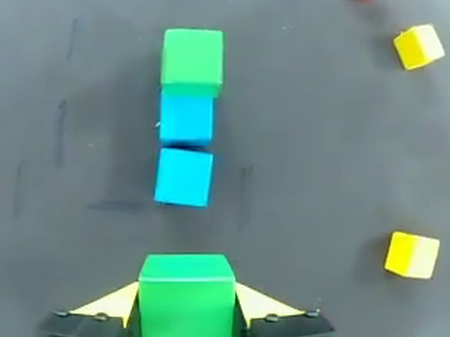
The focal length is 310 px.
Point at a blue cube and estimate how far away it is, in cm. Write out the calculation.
Position in the image: (183, 172)
Opposite edges: (157, 174), (210, 180)
Apparent size = √((210 − 157)² + (180 − 174)²) = 53 px
Real size ≈ 3.1 cm
Depth = focal length × real size / apparent size = 310 × 3.1 / 53 = 18.1 cm
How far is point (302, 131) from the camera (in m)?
0.205
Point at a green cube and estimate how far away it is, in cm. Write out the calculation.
Position in the image: (193, 53)
Opposite edges: (161, 63), (222, 63)
Apparent size = 222 − 161 = 61 px
Real size ≈ 3.1 cm
Depth = focal length × real size / apparent size = 310 × 3.1 / 61 = 15.8 cm
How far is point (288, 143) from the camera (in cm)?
20.5
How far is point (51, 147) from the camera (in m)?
0.205
